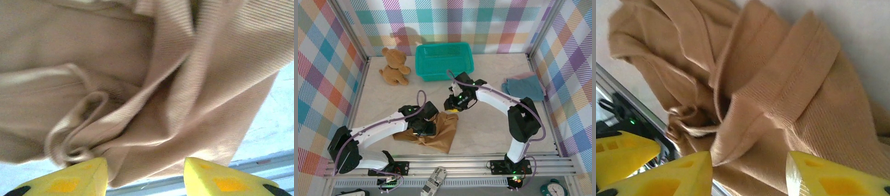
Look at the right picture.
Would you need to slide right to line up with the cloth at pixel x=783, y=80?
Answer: yes
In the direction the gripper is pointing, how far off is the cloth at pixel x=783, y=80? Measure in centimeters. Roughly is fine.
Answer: 6
